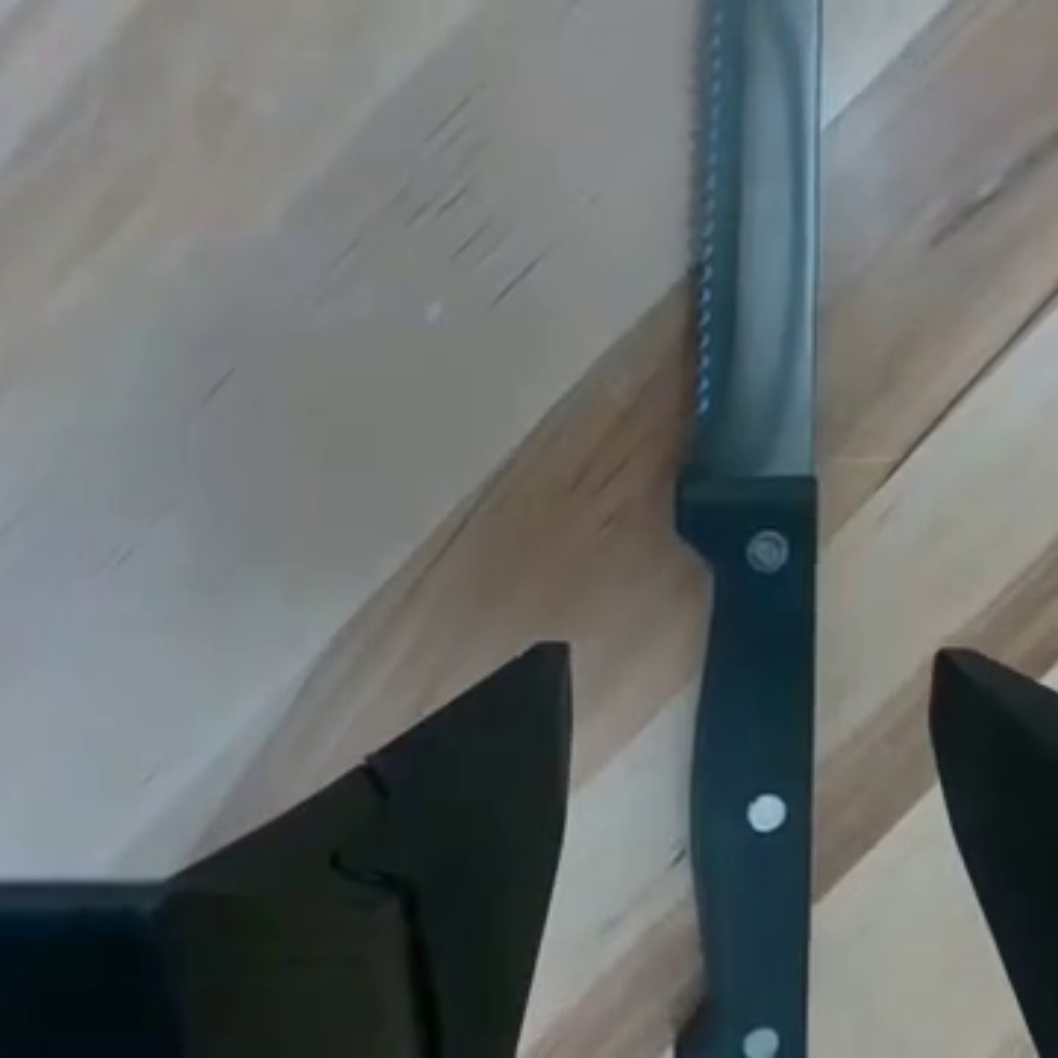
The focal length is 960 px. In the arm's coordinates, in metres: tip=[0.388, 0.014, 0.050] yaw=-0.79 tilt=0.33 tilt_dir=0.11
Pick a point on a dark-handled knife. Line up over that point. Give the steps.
Dark-handled knife: at (747, 483)
Spot straight below the gripper: (675, 637)
Offset right in the picture ≈ 0.008 m
Offset up in the picture ≈ 0.024 m
Picture right, in the arm's axes = (cos(yaw), sin(yaw)) = (cos(-0.79), sin(-0.79)) = (0.704, -0.710)
Picture up, in the arm's axes = (-sin(yaw), cos(yaw)) = (0.710, 0.704)
Move = offset right · picture right + offset up · picture up = 0.008 · (0.704, -0.710) + 0.024 · (0.710, 0.704) = (0.023, 0.011) m
Goal = tip + move = (0.388, 0.014) + (0.023, 0.011) = (0.411, 0.025) m
Length of the move = √(0.023² + 0.011²) = 0.025 m
Lined up already (within 0.02 m)? 0.025 ≥ 0.02, so no
